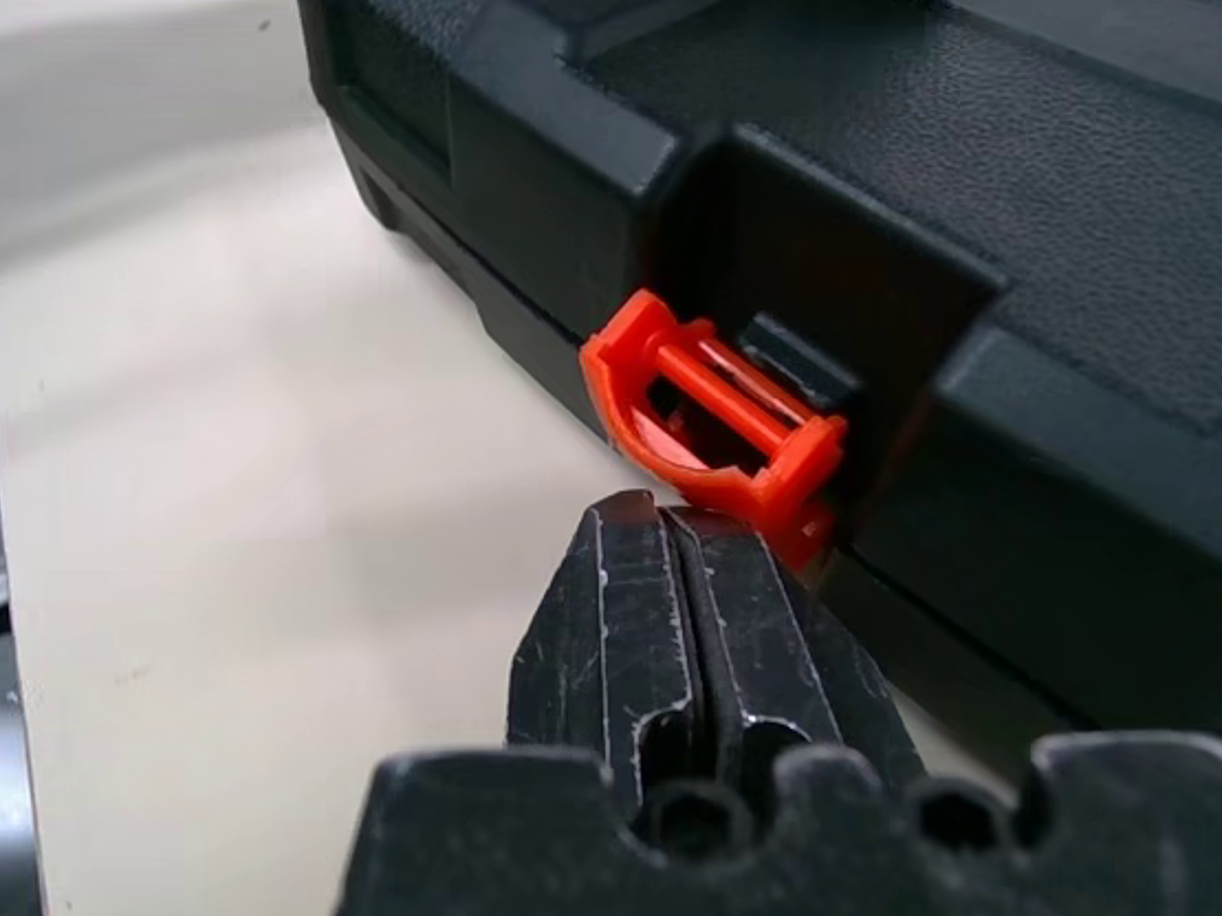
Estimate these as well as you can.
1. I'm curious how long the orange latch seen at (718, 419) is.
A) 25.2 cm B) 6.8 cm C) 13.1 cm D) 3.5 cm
D
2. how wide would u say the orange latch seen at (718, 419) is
1.7 cm.
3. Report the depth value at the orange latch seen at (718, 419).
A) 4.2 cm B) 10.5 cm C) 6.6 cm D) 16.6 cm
B
